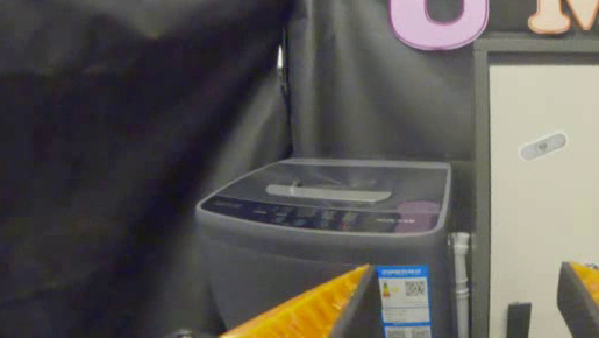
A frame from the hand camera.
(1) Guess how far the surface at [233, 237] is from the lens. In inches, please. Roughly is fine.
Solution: Around 21 in.
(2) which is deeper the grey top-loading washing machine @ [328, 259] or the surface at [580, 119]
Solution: The grey top-loading washing machine @ [328, 259].
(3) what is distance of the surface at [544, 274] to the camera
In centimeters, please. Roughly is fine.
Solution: Around 38 cm.
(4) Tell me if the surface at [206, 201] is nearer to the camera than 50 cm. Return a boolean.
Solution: False
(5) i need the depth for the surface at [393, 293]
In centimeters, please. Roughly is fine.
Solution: Around 46 cm.
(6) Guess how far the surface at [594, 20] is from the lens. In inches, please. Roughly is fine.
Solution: Around 25 in.
